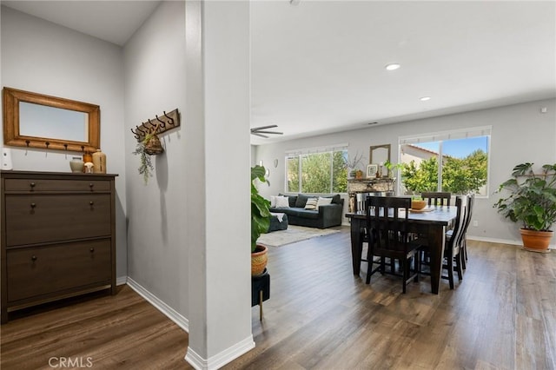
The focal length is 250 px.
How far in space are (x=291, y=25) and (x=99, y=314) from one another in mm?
3068

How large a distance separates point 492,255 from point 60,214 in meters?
5.55

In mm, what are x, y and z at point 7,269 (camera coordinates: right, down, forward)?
(-2074, 649, 1927)

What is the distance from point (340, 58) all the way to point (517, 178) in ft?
14.0

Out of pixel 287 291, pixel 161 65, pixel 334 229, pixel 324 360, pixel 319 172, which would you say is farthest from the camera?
pixel 319 172

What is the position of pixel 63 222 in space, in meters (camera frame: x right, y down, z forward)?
(-1.86, 0.33, 2.18)

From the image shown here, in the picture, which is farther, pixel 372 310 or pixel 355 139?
pixel 355 139

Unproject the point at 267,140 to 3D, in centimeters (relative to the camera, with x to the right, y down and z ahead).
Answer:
(-37, -153, 862)

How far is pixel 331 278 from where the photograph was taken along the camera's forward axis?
2949mm

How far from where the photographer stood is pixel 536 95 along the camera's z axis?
423 cm

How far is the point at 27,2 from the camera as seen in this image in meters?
2.11

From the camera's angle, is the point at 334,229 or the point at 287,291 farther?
the point at 334,229

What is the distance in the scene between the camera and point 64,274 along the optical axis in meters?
2.18

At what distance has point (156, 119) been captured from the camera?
2141 millimetres

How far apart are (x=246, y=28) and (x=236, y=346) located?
6.63 feet

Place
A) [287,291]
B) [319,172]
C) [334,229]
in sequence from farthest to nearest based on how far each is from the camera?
[319,172]
[334,229]
[287,291]

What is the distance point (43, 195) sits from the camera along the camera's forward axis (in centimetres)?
208

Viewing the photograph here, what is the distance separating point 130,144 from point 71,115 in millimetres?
570

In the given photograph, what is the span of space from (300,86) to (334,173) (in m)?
3.96

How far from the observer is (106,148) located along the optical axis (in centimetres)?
266

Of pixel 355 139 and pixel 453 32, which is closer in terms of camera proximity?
pixel 453 32

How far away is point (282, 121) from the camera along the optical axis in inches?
237

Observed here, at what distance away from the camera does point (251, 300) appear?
1.77 m
